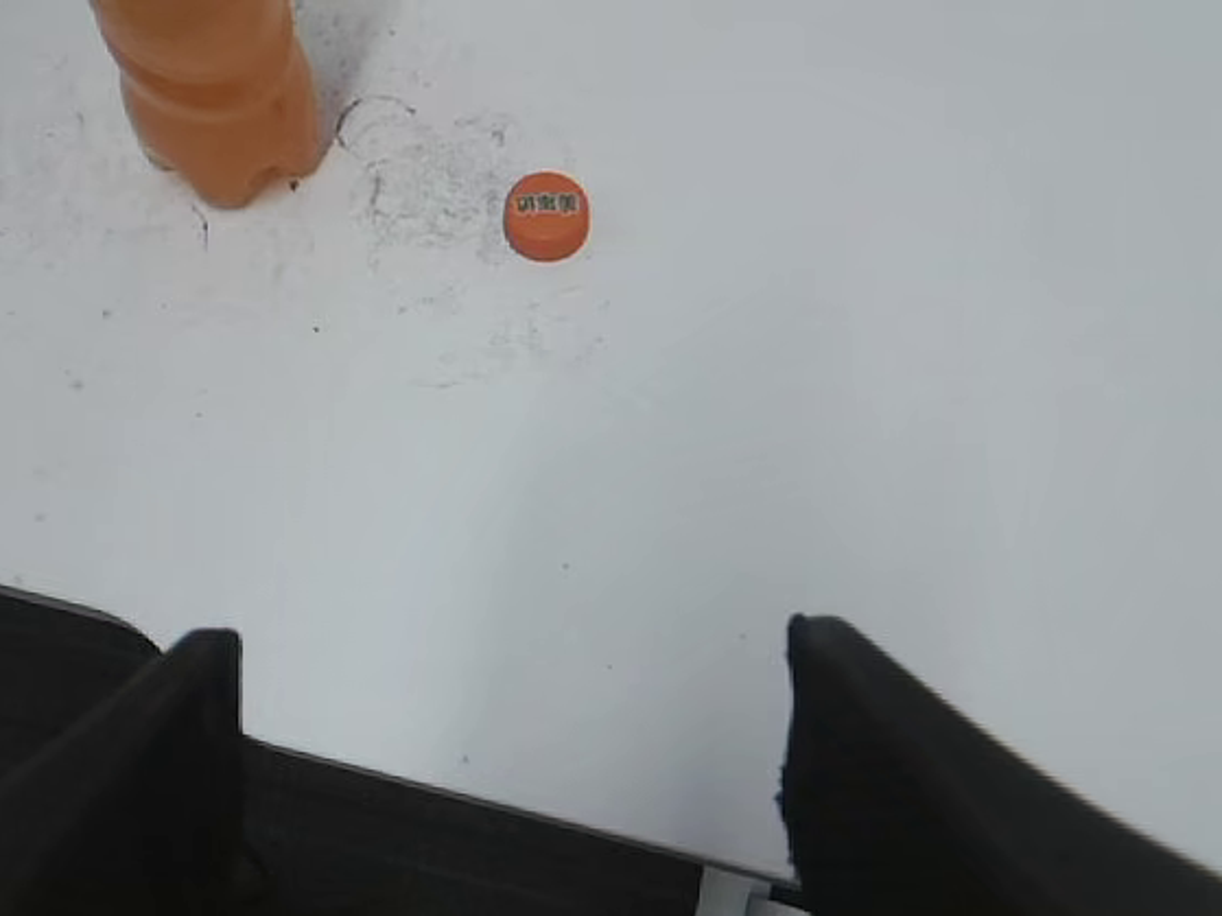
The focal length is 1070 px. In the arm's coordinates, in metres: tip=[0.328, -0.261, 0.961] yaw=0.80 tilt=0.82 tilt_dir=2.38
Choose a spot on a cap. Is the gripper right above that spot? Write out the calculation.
Cap: at (547, 217)
Spot straight below the gripper: (510, 903)
Error right in the image ≈ 0.013 m
Error up in the image ≈ 0.191 m
Image right, in the arm's axes = (cos(yaw), sin(yaw)) = (cos(0.80), sin(0.80)) = (0.697, 0.717)
Image up, in the arm's axes = (-sin(yaw), cos(yaw)) = (-0.717, 0.697)
Move = error right · image right + error up · image up = 0.013 · (0.697, 0.717) + 0.191 · (-0.717, 0.697) = (-0.128, 0.142) m
Goal = tip + move = (0.328, -0.261) + (-0.128, 0.142) = (0.200, -0.119) m
Distance to move = √((-0.128)² + 0.142²) = 0.191 m
Lined up (within 0.02 m)? 0.191 ≥ 0.02, so no
